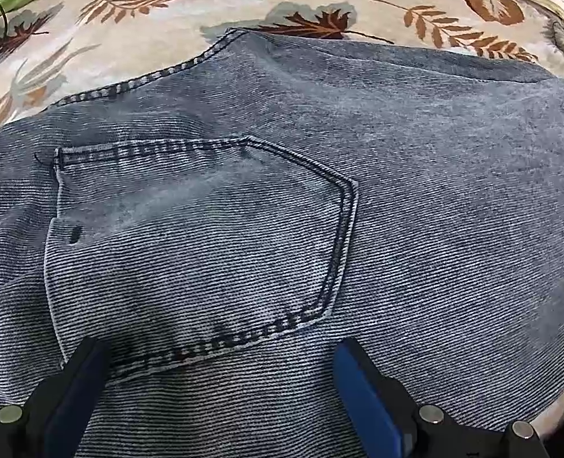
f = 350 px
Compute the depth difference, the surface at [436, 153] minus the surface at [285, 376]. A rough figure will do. 6 centimetres
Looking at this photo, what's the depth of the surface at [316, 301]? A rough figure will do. 12 centimetres
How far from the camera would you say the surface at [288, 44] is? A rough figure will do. 19 centimetres
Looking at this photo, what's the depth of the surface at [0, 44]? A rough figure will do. 31 centimetres
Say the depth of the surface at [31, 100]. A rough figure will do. 22 centimetres
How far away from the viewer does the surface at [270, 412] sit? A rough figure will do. 10 centimetres
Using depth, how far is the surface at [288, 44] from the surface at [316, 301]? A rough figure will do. 15 centimetres
